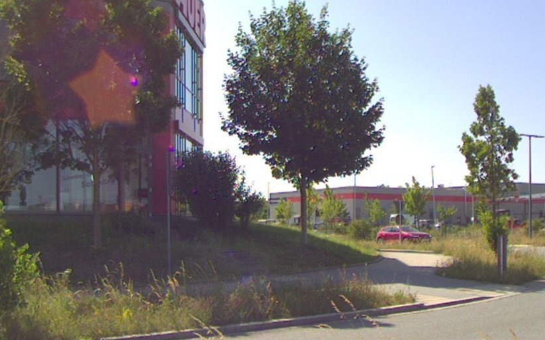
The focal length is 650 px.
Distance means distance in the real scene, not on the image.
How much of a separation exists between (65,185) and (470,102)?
15564 millimetres

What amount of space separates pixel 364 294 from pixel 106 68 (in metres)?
8.79

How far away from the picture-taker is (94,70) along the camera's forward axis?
17.9 meters

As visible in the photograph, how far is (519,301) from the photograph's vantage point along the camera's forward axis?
12.2 meters

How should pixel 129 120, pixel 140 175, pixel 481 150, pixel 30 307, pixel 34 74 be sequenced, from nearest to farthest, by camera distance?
pixel 30 307 → pixel 34 74 → pixel 129 120 → pixel 481 150 → pixel 140 175

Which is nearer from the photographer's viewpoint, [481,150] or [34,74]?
[34,74]

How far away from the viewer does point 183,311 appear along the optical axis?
9.65 m

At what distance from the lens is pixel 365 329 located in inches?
372

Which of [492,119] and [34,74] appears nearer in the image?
[34,74]

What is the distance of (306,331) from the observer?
927cm

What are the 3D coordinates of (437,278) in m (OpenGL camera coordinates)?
(4.01, -2.57, -16.24)

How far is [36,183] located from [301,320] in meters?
18.7

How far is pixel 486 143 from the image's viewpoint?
25083mm

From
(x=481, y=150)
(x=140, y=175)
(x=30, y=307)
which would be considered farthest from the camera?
(x=140, y=175)

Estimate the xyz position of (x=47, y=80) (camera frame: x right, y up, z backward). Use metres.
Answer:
(-6.67, 2.56, -18.93)

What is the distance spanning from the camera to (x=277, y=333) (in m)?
9.25

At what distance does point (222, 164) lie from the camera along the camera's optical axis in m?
23.9

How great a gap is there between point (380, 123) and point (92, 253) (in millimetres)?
10430

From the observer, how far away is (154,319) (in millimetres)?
9491

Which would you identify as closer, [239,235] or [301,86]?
[301,86]

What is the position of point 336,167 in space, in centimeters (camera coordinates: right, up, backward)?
(215, 7, -2260)

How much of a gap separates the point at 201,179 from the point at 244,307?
12902 millimetres

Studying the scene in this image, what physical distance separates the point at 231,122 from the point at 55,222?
21.4 ft
